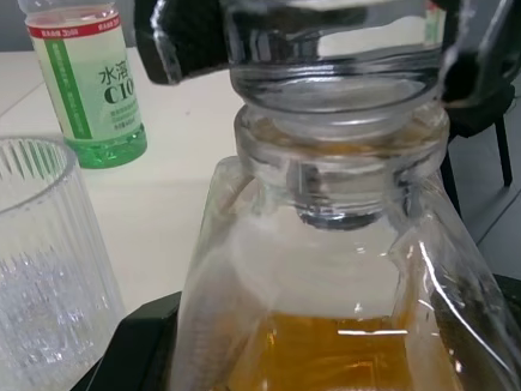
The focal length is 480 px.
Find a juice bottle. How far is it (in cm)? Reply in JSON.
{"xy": [84, 61], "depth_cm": 32.2}
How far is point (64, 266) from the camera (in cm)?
16.2
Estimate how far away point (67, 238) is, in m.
0.160
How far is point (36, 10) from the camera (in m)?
0.308
